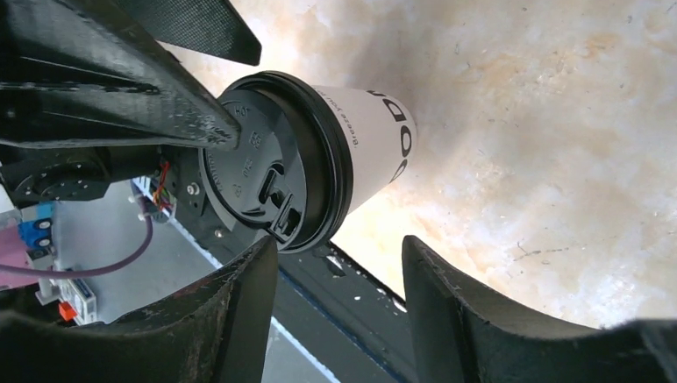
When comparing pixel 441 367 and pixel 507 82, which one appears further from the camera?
pixel 507 82

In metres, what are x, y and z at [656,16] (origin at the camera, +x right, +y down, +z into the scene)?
(0.147, -0.081, 0.168)

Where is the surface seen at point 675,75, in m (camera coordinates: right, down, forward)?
(0.157, -0.054, 0.169)

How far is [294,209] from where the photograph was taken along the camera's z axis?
0.544 feet

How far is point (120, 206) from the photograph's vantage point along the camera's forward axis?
21.11 inches

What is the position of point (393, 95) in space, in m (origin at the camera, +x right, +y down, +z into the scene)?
(0.037, -0.065, 0.255)

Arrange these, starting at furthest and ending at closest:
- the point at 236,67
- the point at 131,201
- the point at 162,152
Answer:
the point at 131,201 > the point at 162,152 > the point at 236,67

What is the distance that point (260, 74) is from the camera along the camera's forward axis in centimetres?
17.3

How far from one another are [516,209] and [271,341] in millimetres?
290

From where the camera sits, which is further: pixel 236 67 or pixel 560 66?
pixel 236 67

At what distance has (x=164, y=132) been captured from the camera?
0.148 m

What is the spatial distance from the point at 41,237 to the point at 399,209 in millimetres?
753

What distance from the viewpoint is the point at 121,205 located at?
53.4cm

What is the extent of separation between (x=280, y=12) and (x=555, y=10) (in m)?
0.194

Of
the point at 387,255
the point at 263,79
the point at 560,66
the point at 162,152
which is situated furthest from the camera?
the point at 162,152

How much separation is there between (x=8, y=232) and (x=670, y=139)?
978 millimetres

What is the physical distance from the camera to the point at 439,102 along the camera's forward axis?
238mm

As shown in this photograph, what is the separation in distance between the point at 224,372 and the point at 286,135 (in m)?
0.098

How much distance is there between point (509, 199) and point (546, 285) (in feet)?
0.189

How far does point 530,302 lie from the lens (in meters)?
0.237

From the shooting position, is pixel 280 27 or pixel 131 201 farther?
pixel 131 201

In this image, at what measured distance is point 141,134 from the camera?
0.480 ft

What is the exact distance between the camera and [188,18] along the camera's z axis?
0.180m
